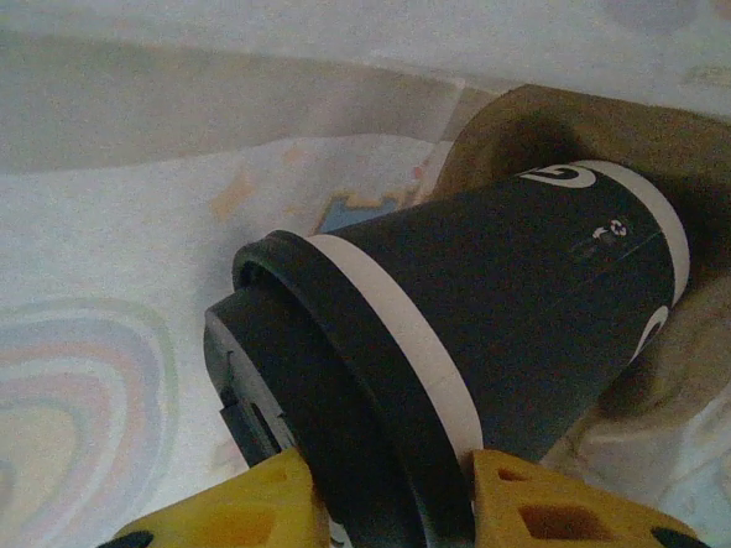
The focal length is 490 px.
Which direction would be a mistaken instruction for sliding from the takeout coffee at [495, 311] over to the black lid at [311, 410] in this image, right or left?
Right.

Which side of the black lid at [311, 410] needs a block so the takeout coffee at [495, 311] can't slide sideways into it, left or right, from the camera's view?
Right.

If a horizontal line swept up the image from its bottom edge, which would it touch first, the black lid at [311, 410] or the takeout coffee at [495, 311]?
The black lid.

